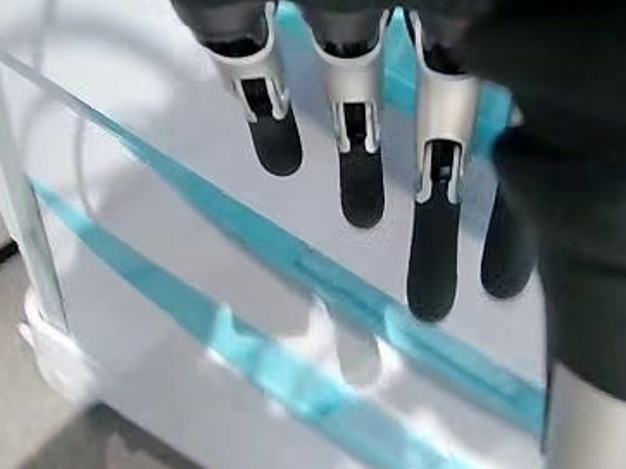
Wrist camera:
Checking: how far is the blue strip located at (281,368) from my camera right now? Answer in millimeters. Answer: 321 millimeters.
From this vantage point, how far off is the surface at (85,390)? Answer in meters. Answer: 0.549 meters.
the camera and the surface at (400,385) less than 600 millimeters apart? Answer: Yes.
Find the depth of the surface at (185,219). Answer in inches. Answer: 11.6 inches.
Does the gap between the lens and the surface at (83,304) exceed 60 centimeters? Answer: No.
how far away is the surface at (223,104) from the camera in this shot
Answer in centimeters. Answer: 23.4 centimeters.
